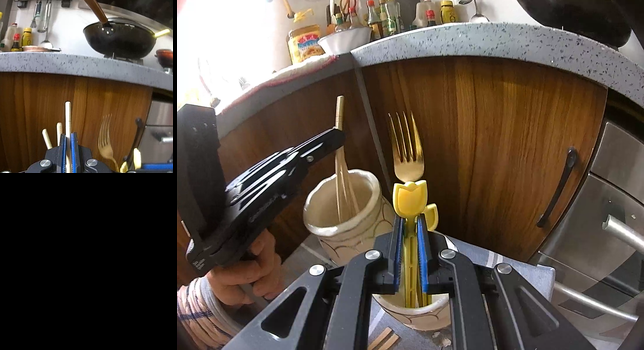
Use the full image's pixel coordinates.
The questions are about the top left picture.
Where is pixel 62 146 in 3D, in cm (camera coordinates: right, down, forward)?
(-1.8, 4.6, 9.1)

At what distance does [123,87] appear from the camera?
315mm

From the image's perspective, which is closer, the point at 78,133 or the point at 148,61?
the point at 78,133

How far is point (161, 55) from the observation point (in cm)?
69.0

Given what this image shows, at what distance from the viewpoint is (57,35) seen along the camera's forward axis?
31.64 inches

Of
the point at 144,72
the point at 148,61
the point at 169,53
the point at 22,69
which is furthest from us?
the point at 148,61

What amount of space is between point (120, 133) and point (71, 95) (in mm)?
175

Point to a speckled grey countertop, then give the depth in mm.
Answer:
(61, 65), 260 mm

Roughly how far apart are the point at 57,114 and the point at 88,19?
0.75 m

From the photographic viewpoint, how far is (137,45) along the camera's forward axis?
49.3cm

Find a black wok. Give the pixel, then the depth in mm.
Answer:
(120, 39), 473 mm

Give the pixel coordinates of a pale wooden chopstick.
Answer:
(67, 118)

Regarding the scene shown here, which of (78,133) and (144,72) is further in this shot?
(78,133)

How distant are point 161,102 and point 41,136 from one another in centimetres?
35.6

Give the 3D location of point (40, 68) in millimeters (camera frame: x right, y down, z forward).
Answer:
(-94, -38, 255)

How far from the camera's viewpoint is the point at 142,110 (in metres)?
0.33

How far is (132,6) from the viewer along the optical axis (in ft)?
2.49

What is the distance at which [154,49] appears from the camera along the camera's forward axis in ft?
2.96

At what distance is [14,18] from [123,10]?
75.6cm

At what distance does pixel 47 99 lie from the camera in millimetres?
295
